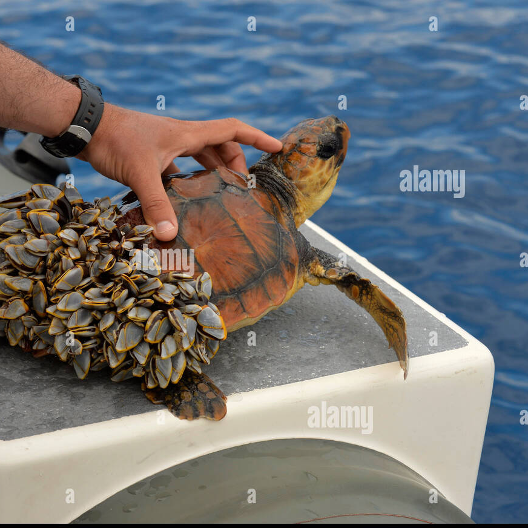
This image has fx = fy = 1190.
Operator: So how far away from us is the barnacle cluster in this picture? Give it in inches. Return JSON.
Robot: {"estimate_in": 38.2}
